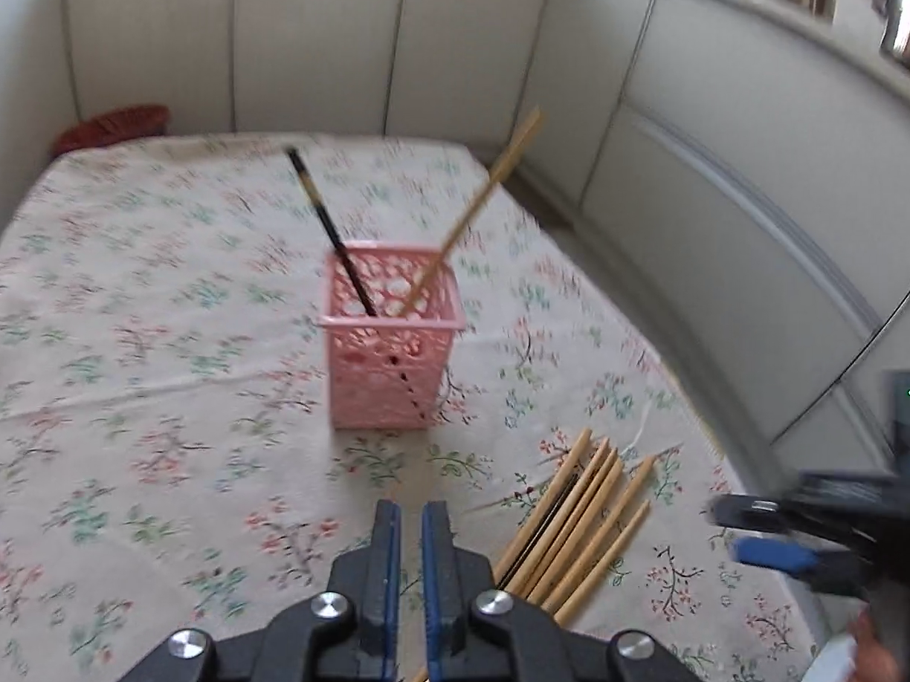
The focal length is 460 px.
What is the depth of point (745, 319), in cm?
66.5
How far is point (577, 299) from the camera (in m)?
0.419
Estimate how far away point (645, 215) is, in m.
0.838
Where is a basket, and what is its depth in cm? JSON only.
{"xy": [122, 125], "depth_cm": 73.4}
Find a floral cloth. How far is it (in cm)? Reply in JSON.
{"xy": [151, 470], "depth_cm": 26.1}
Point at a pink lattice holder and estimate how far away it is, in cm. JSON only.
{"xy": [386, 363], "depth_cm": 25.0}
